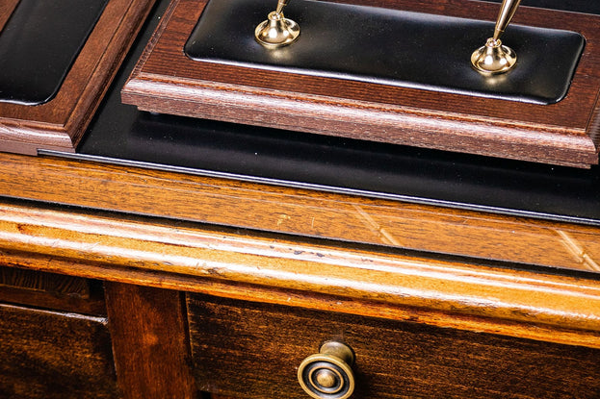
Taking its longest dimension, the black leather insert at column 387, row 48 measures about 18.4cm.
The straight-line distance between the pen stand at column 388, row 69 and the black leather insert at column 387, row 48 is 1.5cm.
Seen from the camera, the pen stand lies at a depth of 82.8cm.
